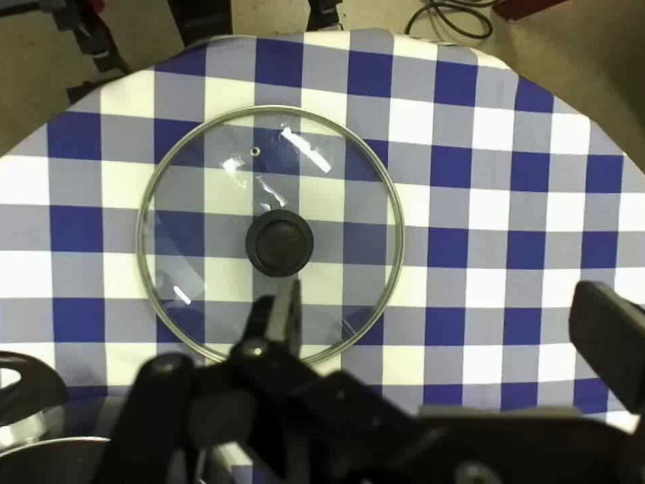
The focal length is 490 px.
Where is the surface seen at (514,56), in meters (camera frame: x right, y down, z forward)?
(0.511, -0.495, 1.296)

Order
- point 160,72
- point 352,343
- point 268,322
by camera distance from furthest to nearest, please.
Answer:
point 352,343 > point 160,72 > point 268,322

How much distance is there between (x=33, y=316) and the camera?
1.480 feet

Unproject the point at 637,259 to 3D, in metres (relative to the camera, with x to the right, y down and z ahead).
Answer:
(0.348, 0.019, 0.530)

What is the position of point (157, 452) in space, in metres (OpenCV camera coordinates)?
(-0.028, 0.036, 0.086)

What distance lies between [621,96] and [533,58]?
11.60 inches

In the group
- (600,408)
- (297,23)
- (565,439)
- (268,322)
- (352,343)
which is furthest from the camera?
(297,23)

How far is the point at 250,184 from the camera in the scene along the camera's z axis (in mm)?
466

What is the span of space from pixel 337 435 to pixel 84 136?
43.7 cm

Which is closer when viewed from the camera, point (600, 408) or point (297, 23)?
point (600, 408)

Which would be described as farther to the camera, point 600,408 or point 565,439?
point 600,408

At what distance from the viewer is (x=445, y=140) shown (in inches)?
19.26

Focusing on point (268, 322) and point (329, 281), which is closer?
point (268, 322)

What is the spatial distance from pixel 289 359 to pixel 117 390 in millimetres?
414

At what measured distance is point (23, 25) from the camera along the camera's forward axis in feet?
3.684

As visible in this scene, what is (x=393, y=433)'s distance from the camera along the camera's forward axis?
0.273ft

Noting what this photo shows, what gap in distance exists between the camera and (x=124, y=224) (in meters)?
0.456

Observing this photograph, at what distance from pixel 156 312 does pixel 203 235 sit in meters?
0.084

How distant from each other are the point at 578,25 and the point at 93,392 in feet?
4.705

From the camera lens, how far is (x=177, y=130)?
0.455 m

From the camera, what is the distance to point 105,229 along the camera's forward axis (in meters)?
0.454

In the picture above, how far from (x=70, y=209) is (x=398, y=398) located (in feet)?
1.187

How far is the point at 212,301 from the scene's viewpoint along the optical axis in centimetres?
47.0
